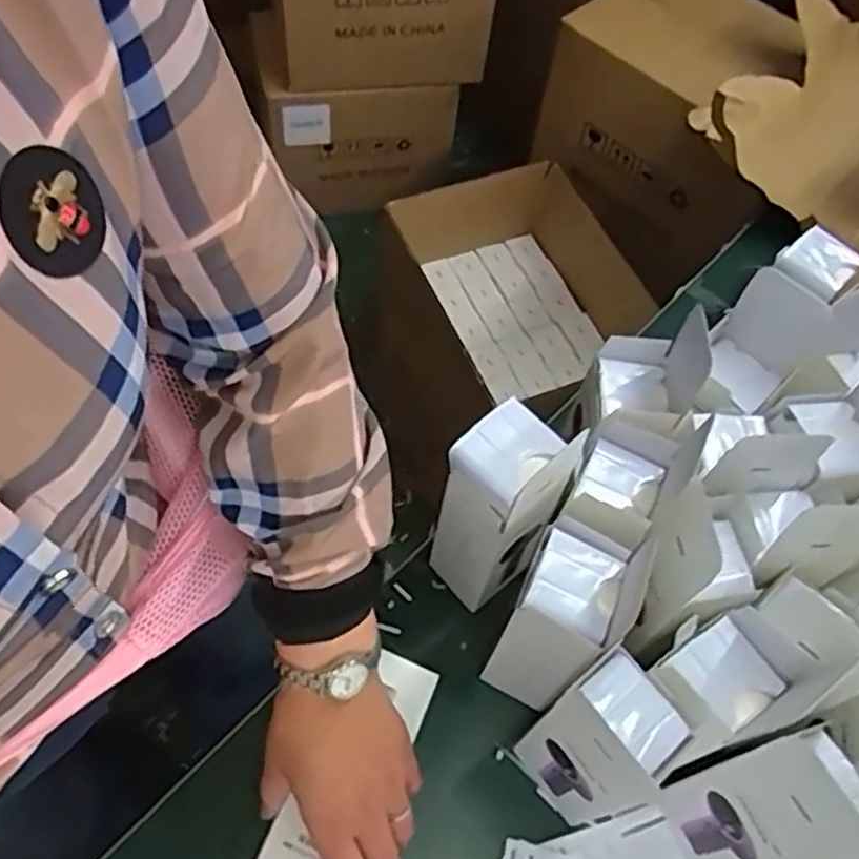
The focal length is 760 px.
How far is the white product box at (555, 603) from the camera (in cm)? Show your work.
Opposite edges: (606, 537), (527, 706)
Physical size ~ 13.6 cm
Size in pixels = sqrt((606 - 527)**2 + (706 - 537)**2) = 187 px
Distance = focal length * physical size / size in pixels = 760 * 13.6 / 187 = 55.3 cm
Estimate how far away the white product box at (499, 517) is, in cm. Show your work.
Opposite edges: (536, 416), (447, 587)
Physical size ~ 14.7 cm
Size in pixels = sqrt((536 - 447)**2 + (587 - 416)**2) = 193 px
Distance = focal length * physical size / size in pixels = 760 * 14.7 / 193 = 57.9 cm
